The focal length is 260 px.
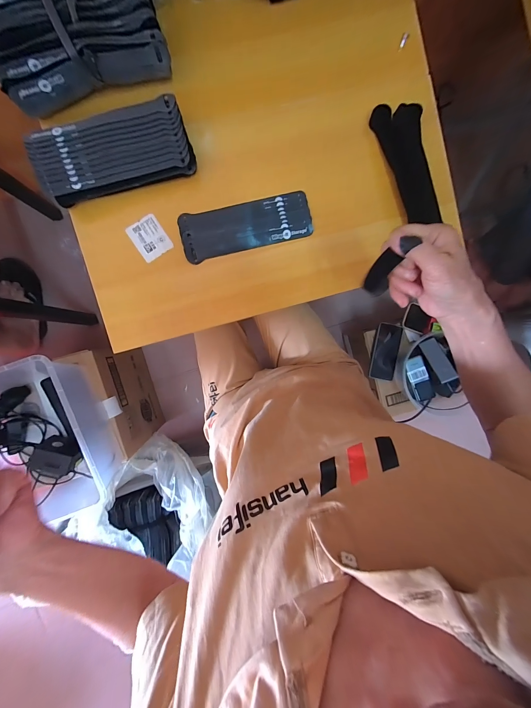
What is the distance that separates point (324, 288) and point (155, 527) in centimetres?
71.9

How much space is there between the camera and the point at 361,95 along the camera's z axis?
0.407 metres

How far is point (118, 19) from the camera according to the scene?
0.309 m

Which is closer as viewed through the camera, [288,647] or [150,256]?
[288,647]

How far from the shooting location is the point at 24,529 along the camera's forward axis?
0.234 metres

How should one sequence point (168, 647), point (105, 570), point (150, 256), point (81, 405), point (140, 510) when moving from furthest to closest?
point (140, 510)
point (81, 405)
point (150, 256)
point (105, 570)
point (168, 647)

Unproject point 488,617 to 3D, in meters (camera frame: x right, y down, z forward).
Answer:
(0.102, 0.120, 0.118)

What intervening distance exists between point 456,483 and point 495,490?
0.023 meters

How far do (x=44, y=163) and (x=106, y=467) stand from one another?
517 millimetres

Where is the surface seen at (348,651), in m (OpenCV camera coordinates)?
(0.044, 0.158, 0.138)

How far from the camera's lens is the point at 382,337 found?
0.759 meters

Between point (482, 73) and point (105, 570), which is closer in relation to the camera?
point (105, 570)

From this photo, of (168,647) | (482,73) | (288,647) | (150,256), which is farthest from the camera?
(482,73)

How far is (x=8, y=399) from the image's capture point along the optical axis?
588mm

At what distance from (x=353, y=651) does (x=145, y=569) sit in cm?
26.8

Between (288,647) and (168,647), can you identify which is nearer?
(288,647)

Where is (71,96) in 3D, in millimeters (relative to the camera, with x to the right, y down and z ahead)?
(-261, -347, 351)

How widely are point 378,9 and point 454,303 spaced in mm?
505

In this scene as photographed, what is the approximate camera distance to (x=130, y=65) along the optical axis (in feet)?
1.112

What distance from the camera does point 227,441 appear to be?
0.430 meters

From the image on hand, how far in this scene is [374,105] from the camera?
403 mm

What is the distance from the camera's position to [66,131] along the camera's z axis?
343 mm

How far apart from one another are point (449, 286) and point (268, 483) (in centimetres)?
25.2
